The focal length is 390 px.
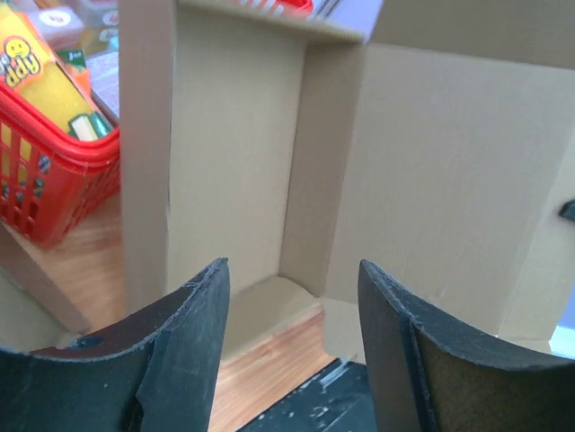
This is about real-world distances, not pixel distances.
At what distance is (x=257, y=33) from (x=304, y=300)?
0.842 ft

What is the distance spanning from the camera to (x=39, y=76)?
1.005 ft

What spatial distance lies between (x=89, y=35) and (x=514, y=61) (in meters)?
0.463

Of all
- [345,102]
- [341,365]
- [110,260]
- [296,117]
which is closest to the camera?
[345,102]

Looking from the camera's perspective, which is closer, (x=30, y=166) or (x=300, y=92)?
(x=30, y=166)

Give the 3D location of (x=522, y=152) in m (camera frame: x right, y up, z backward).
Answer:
(0.198, 0.053, -0.320)

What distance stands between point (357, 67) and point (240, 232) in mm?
180

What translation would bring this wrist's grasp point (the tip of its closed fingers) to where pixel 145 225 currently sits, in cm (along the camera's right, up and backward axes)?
(-9.1, 1.3, -9.6)

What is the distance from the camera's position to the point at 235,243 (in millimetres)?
364

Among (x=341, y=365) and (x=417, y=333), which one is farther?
(x=341, y=365)

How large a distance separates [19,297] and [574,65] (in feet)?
1.761

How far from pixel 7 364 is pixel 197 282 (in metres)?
0.076

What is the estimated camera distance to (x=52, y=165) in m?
0.266

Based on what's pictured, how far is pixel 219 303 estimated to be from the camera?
4.97 inches

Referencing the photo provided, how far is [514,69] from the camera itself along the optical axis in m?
0.299

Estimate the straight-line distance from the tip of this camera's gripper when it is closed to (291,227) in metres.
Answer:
0.266

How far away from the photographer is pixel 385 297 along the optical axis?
103 mm

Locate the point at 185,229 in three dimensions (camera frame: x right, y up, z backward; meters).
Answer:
(-0.080, -0.011, -0.305)

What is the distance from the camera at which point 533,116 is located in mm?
308

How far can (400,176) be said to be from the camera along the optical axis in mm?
351

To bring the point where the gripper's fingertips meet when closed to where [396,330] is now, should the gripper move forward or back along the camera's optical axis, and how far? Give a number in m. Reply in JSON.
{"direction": "back", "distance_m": 0.059}

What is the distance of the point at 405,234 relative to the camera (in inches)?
14.38

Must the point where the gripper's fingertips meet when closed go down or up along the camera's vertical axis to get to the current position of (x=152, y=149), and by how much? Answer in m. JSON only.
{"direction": "up", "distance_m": 0.056}

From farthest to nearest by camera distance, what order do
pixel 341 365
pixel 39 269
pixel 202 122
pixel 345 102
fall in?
pixel 341 365, pixel 39 269, pixel 345 102, pixel 202 122

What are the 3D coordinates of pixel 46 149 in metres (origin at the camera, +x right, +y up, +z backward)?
(-0.151, 0.041, -0.244)

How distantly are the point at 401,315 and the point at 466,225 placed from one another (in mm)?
293

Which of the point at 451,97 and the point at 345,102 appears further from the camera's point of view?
the point at 345,102
